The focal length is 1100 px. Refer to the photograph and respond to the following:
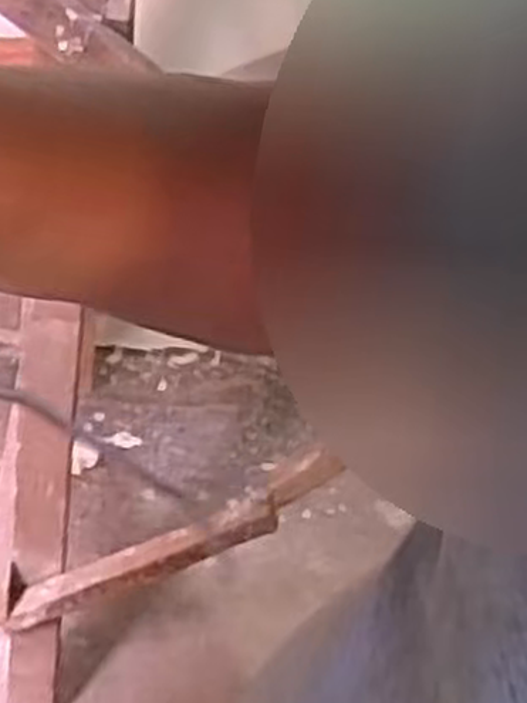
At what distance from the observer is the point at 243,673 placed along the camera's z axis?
1513mm

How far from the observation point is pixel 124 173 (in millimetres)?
293

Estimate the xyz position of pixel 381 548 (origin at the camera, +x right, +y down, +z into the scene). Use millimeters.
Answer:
(181, 295, 1741)

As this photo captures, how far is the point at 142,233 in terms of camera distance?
11.89 inches

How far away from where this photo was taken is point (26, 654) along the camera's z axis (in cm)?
140.9

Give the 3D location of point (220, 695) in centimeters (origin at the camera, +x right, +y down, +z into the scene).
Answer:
(-5.4, 43.0, 148.1)

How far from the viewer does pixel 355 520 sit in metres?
1.706

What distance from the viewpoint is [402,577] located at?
1.254 feet

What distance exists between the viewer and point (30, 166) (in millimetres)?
260

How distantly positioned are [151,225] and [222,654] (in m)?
1.305

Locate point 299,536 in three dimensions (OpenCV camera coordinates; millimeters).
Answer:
(53, 267, 1684)

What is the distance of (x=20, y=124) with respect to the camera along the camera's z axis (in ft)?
0.879

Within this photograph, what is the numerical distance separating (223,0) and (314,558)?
0.818 m

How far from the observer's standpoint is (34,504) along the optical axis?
1.197 meters
